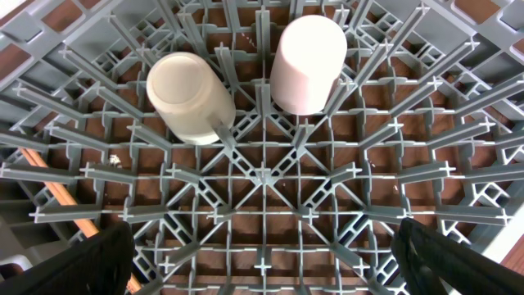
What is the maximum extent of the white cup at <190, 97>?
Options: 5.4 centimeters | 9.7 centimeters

9.7 centimeters

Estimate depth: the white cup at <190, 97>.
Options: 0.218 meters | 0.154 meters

0.218 meters

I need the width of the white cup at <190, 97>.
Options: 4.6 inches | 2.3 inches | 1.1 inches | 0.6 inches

2.3 inches

